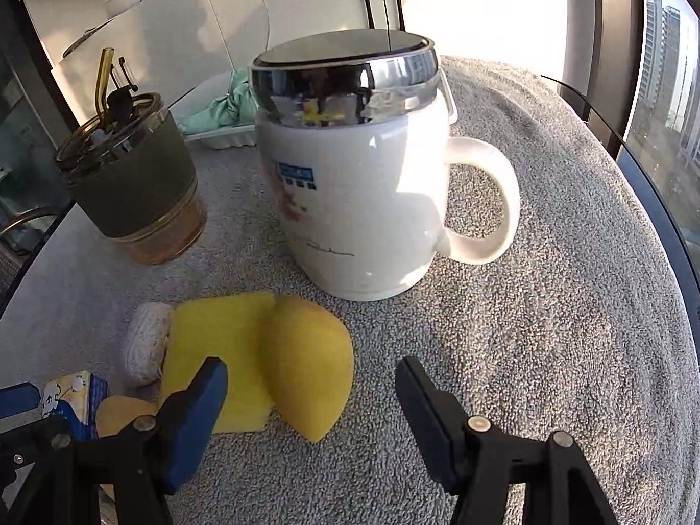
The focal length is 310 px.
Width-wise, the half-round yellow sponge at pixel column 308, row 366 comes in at 3.8 cm.
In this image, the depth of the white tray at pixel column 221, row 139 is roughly 29.0 cm.
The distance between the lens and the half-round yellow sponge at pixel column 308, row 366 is 11.7 cm.
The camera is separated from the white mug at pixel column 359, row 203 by 11.2 cm.
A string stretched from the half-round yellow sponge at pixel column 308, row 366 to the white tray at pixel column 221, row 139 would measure 26.4 cm.
